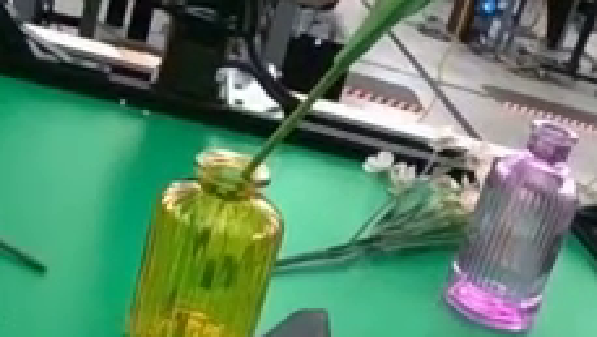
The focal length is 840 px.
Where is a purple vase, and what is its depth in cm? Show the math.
Location: (527, 199)
Edges: (482, 324), (555, 126)
Size in the image = sqrt((555 - 482)^2 + (324 - 126)^2) = 211 px
Real size ≈ 13.4 cm
Distance from the camera = focal length * real size / size in the image = 840 * 13.4 / 211 = 53.3 cm
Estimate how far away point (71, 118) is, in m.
0.658
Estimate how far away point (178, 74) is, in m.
0.731
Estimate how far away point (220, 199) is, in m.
0.378
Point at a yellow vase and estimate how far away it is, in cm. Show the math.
Location: (215, 231)
Edges: (147, 247), (269, 278)
Size in the image = sqrt((269 - 147)^2 + (278 - 247)^2) = 126 px
Real size ≈ 5.6 cm
Distance from the camera = focal length * real size / size in the image = 840 * 5.6 / 126 = 37.3 cm
